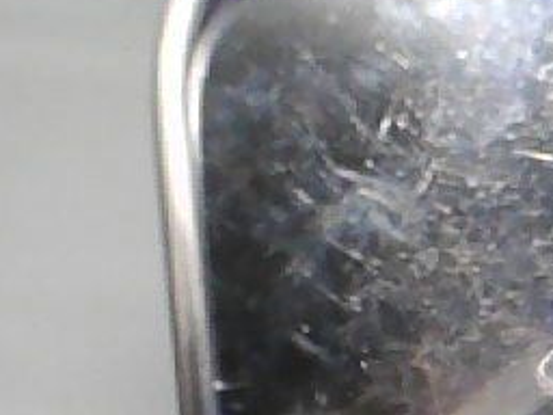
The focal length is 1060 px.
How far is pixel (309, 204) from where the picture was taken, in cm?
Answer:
15.5 centimeters
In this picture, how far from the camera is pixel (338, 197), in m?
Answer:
0.156 meters
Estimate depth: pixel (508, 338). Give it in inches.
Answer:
6.9 inches
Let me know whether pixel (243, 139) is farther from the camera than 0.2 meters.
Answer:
No
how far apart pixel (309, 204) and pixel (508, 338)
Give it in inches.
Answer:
1.7 inches
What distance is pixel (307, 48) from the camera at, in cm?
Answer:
15.6 centimeters
